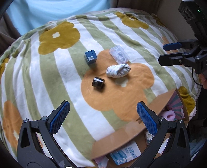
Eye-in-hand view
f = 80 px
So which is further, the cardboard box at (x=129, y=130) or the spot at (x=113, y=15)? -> That would be the spot at (x=113, y=15).
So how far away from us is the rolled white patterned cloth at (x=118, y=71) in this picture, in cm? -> 25.1 centimeters from the camera.
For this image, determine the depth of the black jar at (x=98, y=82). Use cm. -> Its depth is about 25.4 centimeters.
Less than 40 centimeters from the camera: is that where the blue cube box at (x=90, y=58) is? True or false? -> true
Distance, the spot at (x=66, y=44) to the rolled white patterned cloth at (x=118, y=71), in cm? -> Approximately 27.5 centimeters.
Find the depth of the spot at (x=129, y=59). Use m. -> Approximately 0.323 meters.
